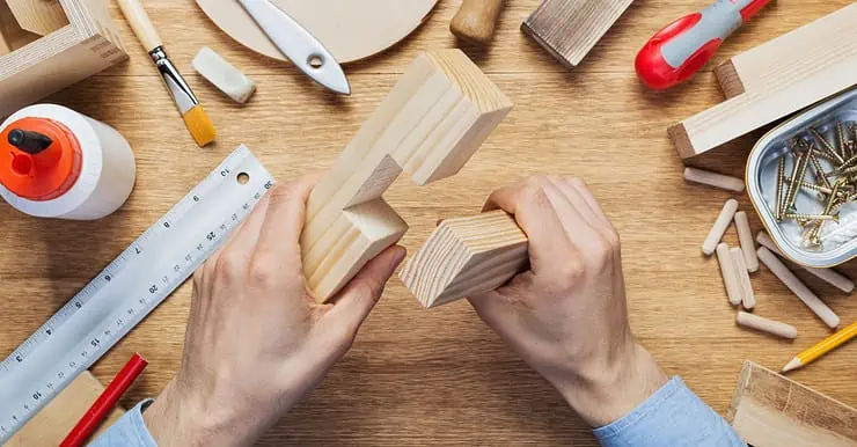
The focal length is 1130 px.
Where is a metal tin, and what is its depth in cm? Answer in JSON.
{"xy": [804, 202], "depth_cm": 73.0}
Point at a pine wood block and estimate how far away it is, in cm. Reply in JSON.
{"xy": [394, 147], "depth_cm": 55.3}
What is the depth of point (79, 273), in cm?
72.7
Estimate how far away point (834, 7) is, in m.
0.734
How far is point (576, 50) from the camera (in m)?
0.720
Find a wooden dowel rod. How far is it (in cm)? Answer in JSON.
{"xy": [798, 287], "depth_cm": 73.4}
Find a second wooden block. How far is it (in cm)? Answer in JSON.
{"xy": [467, 258], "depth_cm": 55.3}
